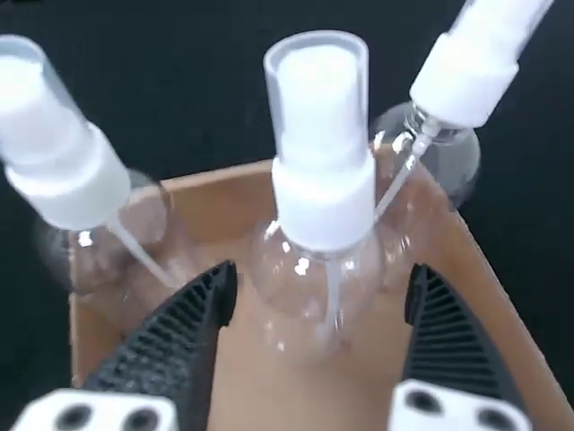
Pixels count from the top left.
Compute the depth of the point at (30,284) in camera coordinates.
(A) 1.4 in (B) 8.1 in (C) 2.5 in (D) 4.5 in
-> B
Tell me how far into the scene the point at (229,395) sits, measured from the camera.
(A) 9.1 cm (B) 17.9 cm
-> B
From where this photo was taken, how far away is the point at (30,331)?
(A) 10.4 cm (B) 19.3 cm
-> B
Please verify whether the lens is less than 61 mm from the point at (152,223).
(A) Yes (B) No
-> B
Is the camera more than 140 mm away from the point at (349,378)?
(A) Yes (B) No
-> A
